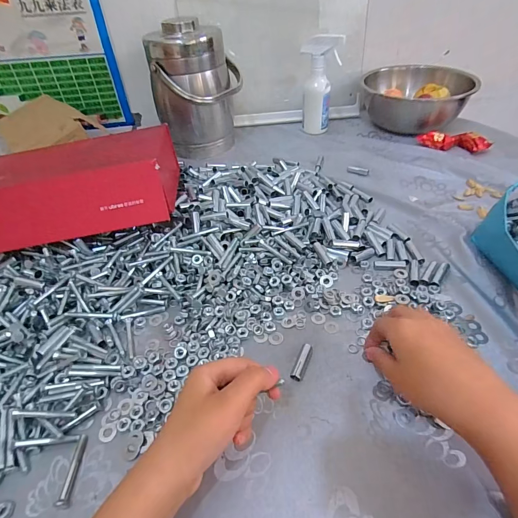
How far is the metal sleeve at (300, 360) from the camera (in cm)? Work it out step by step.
Edges: (310, 344), (294, 380)
Physical size: about 4.0 cm
Size in the image = sqrt((310 - 294)^2 + (380 - 344)^2) = 39 px
Focal length: about 340 px
Distance from the camera = focal length * physical size / size in the image = 340 * 4.0 / 39 = 34.9 cm
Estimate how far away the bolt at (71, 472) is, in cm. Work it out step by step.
Edges: (86, 435), (61, 507)
Physical size: about 6.6 cm
Size in the image = sqrt((86 - 61)^2 + (507 - 435)^2) = 76 px
Distance from the camera = focal length * physical size / size in the image = 340 * 6.6 / 76 = 29.5 cm
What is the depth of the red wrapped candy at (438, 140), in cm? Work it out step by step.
Edges: (417, 135), (455, 145)
Physical size: about 7.8 cm
Size in the image = sqrt((455 - 417)^2 + (145 - 135)^2) = 39 px
Distance from the camera = focal length * physical size / size in the image = 340 * 7.8 / 39 = 68.0 cm
